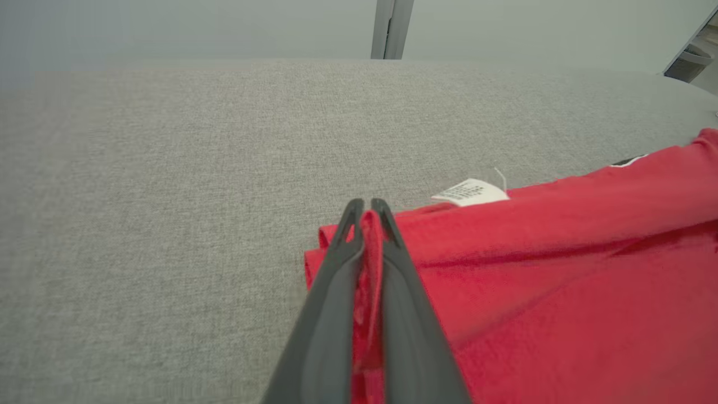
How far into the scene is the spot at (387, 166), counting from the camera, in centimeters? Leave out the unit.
19
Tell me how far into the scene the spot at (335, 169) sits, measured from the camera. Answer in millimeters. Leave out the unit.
185
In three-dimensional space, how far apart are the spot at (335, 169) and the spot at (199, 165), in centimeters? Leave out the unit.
9
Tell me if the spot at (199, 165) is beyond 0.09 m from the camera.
Yes.
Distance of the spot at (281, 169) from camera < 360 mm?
Yes.
